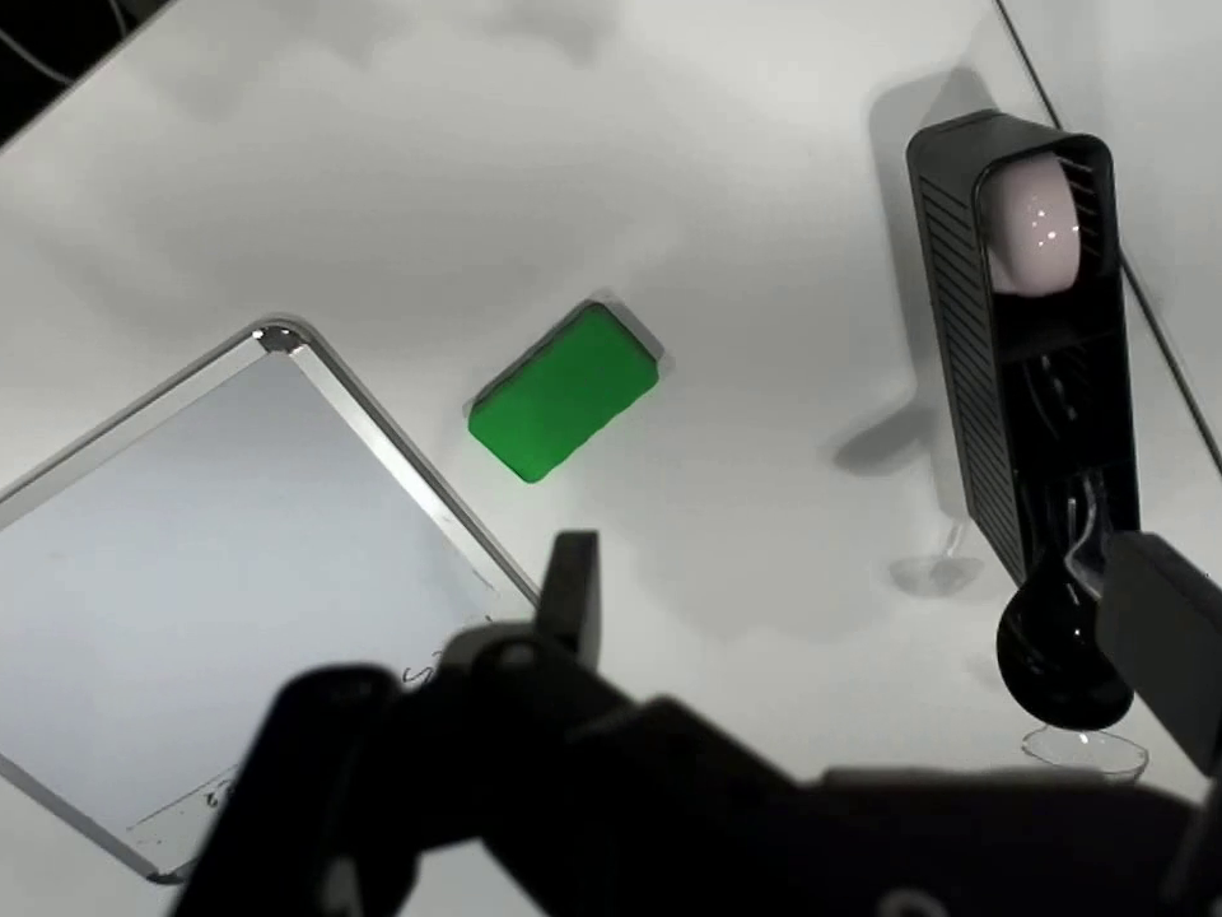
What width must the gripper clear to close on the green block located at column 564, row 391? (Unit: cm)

6.2 centimeters

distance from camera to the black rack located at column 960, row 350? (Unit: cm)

50.2 centimeters

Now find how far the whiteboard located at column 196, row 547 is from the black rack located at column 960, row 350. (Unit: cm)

45.7 centimeters

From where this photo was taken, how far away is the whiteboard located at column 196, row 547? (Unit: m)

0.560 meters

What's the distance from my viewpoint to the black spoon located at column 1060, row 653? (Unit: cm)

40.8 centimeters

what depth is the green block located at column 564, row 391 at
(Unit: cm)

52.7 centimeters

